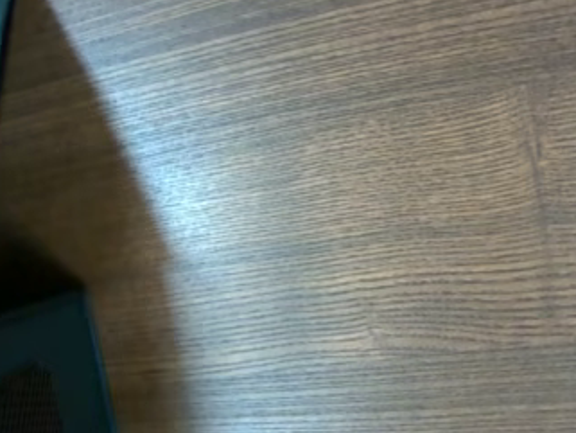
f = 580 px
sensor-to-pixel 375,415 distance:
25.6cm
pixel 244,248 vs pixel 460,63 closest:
pixel 460,63
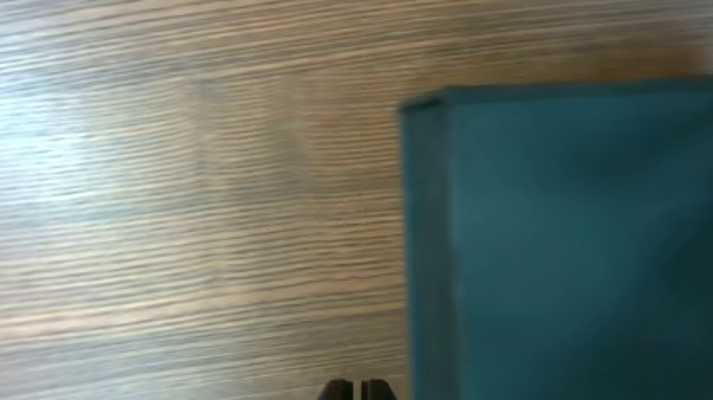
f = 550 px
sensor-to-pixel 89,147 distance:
21.5cm
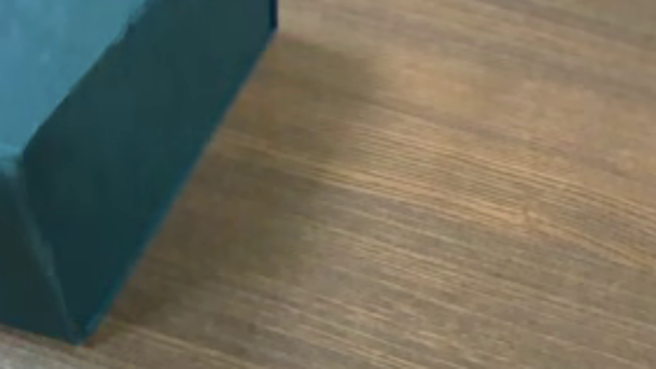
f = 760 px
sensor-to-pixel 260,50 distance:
34.9cm
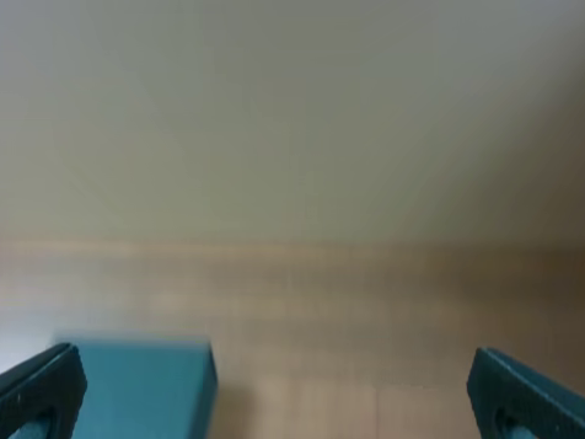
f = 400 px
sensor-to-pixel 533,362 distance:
54.5cm
